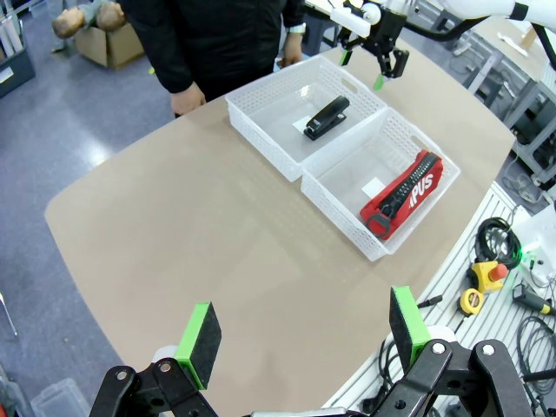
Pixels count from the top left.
please estimate depth for point x=258, y=175
Use cm. A rough figure will do. Digits only.
Answer: 60
Which is the closer of the two, point x=51, y=148 or point x=352, y=154?
Answer: point x=352, y=154
Estimate the distance that separates point x=276, y=366 and point x=541, y=208. Use cm. A rough figure will do. Digits only.
Answer: 251
What's the camera depth reading for point x=59, y=381, in cm? A rough figure will do. Digits only.
Answer: 104
Who's farther from the camera here, point x=546, y=241 or point x=541, y=208?
Answer: point x=541, y=208
Camera distance of point x=276, y=366, in cm? A rough figure will do. Digits only.
Answer: 45
